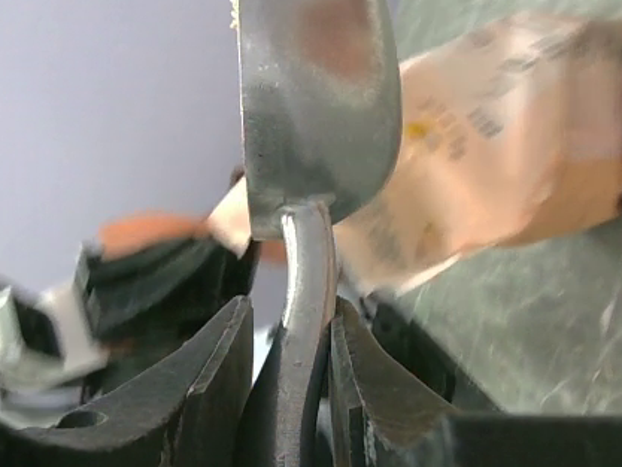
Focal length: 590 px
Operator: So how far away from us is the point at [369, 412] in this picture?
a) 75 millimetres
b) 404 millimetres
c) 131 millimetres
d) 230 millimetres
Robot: a
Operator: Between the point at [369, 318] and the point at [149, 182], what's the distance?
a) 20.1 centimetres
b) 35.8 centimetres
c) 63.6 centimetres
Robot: b
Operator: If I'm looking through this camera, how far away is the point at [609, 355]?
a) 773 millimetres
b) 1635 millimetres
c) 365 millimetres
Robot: c
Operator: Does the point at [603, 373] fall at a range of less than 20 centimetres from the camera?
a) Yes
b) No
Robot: b
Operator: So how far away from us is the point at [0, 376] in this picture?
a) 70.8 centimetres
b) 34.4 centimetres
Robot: b
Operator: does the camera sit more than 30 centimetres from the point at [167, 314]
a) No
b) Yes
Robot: b
